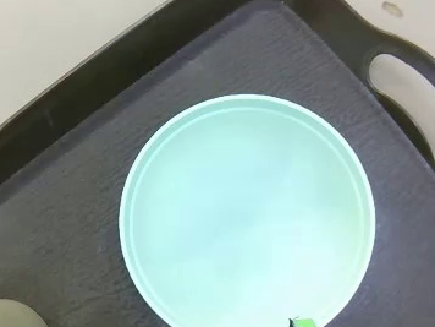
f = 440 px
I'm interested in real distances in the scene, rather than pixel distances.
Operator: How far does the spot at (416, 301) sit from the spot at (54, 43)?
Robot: 281mm.
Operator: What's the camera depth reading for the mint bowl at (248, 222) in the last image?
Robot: 220mm.
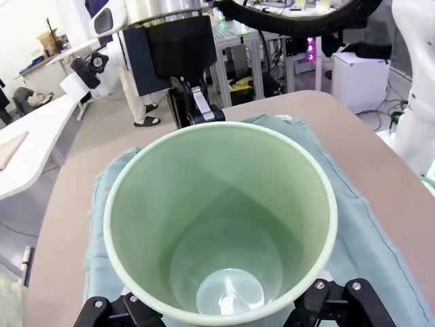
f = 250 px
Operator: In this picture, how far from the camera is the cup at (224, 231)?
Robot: 159mm.
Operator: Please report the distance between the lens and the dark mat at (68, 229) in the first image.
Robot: 247mm.
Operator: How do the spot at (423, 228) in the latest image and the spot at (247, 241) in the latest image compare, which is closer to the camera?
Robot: The spot at (247, 241) in the latest image.
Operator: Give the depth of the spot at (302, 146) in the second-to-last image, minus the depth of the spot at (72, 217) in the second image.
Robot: -137mm.
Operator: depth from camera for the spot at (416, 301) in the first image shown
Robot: 234mm.
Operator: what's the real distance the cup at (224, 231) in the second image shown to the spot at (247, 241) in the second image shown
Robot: 16mm.
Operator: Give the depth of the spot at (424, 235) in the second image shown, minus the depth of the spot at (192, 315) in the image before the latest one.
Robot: 32mm.
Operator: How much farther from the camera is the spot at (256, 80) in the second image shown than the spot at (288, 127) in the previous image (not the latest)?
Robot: 1642mm.
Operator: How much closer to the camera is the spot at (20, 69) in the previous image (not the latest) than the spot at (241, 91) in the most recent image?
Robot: 1675mm.
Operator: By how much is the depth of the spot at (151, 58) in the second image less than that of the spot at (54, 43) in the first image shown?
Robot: 76mm.
